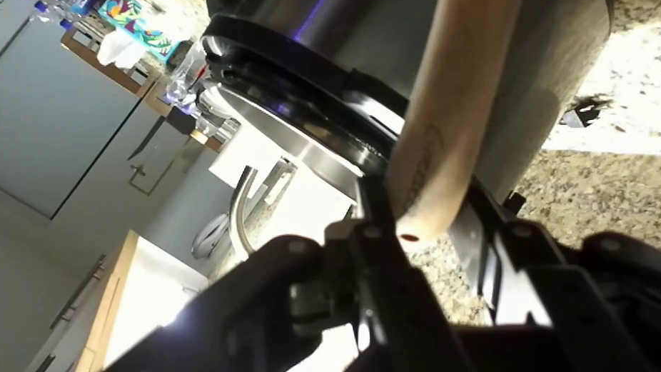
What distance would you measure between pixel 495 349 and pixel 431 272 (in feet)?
2.085

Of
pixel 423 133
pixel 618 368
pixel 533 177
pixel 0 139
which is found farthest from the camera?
pixel 0 139

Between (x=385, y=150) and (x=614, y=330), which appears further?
(x=385, y=150)

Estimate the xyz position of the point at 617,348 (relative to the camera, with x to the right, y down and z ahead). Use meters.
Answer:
(0.044, 0.025, 0.082)

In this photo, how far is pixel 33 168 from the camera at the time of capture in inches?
185.12

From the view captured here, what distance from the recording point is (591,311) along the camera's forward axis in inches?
3.67

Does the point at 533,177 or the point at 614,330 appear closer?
the point at 614,330

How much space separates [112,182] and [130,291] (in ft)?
13.164

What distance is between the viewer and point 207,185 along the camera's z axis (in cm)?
470.6

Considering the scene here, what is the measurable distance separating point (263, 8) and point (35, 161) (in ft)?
16.834

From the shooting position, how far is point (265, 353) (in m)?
0.111

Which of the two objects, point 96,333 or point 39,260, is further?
point 39,260

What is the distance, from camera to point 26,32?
445.3 cm

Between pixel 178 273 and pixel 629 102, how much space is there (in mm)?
1400

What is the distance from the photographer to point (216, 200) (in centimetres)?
468.6

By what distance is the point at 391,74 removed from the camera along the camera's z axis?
268 mm

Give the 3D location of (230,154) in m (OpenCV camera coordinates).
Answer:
(-0.302, -0.096, 1.579)

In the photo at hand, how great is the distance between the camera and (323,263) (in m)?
0.125

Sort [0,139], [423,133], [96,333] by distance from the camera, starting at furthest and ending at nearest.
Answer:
[0,139]
[96,333]
[423,133]

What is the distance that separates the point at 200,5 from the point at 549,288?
1136 millimetres

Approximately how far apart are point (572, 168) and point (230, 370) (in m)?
0.588

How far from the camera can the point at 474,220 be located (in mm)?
148

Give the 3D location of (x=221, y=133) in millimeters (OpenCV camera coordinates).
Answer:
(-376, -181, 1796)
